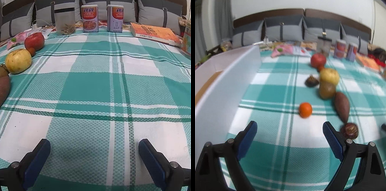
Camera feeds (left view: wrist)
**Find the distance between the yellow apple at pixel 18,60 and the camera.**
20.8 cm

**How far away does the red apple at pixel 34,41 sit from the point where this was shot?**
29.1 cm

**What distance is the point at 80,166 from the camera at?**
9.9 cm

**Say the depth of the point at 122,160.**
10.3 cm

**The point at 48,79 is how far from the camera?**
20.1 cm

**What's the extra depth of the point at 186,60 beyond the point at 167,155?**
17.0 cm

